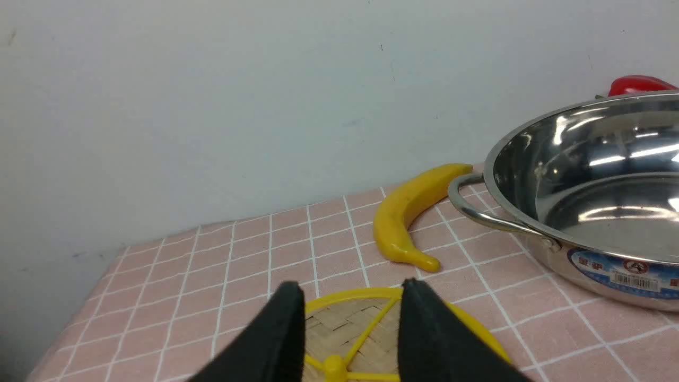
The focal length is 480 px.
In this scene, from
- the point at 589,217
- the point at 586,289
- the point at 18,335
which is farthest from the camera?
the point at 18,335

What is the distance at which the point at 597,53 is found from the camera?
1.770 ft

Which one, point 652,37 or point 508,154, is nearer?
point 508,154

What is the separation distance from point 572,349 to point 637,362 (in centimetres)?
3.7

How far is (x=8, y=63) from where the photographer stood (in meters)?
0.48

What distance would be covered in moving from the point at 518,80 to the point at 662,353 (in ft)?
1.11

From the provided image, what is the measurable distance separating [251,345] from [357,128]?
19.01 inches

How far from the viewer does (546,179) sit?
458mm

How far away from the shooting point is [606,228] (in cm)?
41.4

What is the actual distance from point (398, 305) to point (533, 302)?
10.0 cm

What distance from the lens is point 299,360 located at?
105 millimetres

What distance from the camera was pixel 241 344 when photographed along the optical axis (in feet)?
0.28

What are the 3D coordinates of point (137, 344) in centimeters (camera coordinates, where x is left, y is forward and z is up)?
(17.6, 41.5, -12.7)

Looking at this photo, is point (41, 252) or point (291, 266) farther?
point (41, 252)

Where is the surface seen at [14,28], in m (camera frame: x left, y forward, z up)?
(0.320, 0.469, 0.165)

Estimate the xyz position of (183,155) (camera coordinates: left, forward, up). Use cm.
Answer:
(18.2, 55.0, 4.8)

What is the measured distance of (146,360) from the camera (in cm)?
39.5

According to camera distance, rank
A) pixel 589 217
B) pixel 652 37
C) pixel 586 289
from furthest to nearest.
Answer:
pixel 652 37 → pixel 589 217 → pixel 586 289

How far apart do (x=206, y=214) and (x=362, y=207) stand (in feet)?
0.65

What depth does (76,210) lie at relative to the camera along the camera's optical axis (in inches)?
22.47

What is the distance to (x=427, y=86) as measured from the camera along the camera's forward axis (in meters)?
0.54

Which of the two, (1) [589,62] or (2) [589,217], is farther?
(1) [589,62]

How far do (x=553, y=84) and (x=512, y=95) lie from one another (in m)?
0.05
